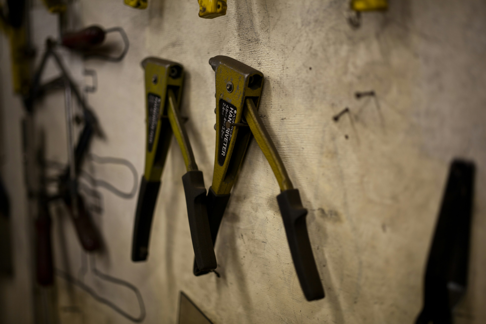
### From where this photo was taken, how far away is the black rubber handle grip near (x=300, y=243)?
approx. 0.323 m

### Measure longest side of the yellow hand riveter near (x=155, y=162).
approx. 0.264 m

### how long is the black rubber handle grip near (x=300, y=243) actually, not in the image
approx. 0.098 m

